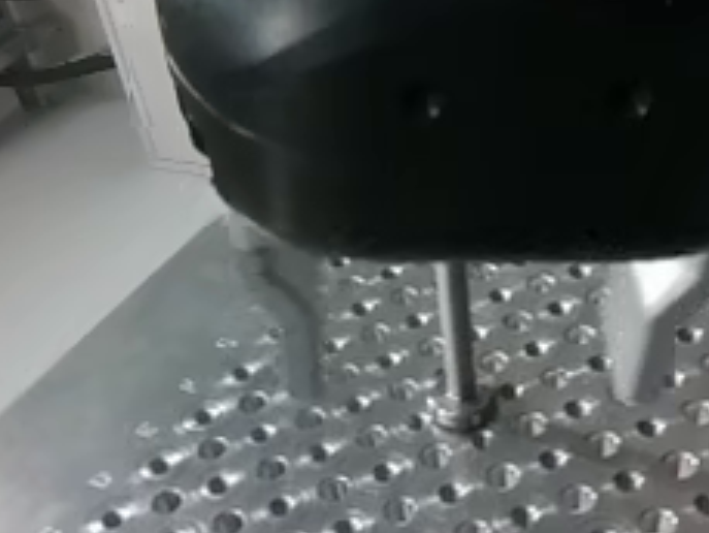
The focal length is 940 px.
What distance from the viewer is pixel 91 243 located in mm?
1662

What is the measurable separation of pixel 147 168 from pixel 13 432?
63.29 inches

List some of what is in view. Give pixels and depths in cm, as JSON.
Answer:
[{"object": "thin metal post", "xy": [453, 326], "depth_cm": 24.4}]

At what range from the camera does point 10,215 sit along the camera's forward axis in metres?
1.775

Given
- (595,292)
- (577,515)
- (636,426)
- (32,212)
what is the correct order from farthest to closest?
(32,212)
(595,292)
(636,426)
(577,515)

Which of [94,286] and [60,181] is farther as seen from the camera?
[60,181]

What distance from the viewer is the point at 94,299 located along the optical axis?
5.011 ft

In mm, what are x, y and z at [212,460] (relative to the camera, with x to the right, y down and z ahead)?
(-40, 54, 263)

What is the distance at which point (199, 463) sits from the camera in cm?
26.2

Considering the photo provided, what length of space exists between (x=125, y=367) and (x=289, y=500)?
0.271 feet

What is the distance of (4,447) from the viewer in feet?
0.914

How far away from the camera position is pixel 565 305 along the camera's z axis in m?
0.296

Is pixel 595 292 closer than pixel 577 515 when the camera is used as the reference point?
No

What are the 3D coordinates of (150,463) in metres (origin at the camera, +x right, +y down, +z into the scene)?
(-0.057, 0.055, 0.265)

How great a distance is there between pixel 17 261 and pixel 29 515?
58.20 inches

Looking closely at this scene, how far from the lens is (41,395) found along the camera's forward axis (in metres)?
0.295

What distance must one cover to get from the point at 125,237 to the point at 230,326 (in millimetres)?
1397

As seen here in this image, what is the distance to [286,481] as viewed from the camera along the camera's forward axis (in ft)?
0.828
